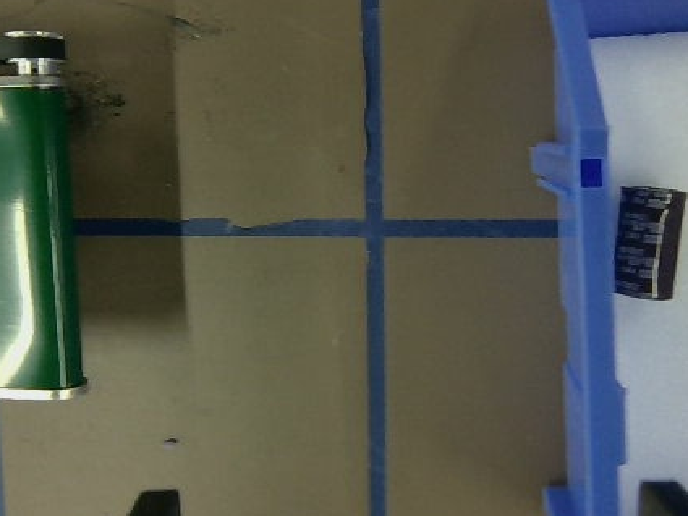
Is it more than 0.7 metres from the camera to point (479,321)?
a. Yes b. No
b. No
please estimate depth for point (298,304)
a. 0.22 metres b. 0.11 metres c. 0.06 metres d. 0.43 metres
d. 0.43 metres
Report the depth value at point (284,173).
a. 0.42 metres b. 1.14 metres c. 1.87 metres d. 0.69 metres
a. 0.42 metres
